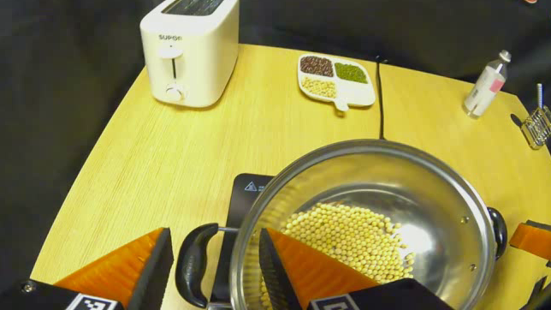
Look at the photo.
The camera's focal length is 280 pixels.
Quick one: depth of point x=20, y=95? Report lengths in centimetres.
28.7 centimetres, roughly.
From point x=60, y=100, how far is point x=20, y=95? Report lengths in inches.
3.7 inches or so.
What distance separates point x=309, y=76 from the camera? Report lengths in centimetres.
Looks like 53.3 centimetres.
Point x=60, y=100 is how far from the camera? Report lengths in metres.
Close to 0.379 metres.
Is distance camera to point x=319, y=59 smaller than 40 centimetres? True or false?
False
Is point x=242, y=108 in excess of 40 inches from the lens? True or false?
False
